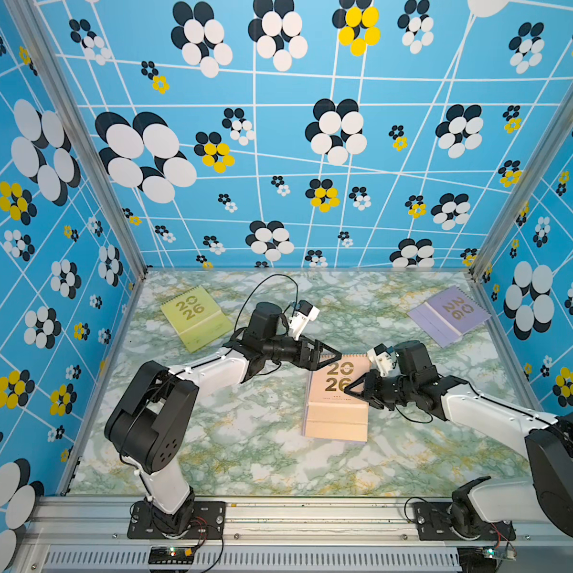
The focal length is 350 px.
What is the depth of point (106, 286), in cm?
108.0
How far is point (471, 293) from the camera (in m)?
1.18
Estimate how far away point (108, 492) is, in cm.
79.6
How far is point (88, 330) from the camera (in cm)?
96.5
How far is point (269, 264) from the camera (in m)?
1.26
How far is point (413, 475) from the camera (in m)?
0.81
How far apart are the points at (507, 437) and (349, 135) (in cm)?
76.5
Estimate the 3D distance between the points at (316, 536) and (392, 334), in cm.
57.1
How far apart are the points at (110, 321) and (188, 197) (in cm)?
47.2
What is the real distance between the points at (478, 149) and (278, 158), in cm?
53.0
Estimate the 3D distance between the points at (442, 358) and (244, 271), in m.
0.69
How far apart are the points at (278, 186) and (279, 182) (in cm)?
1.5
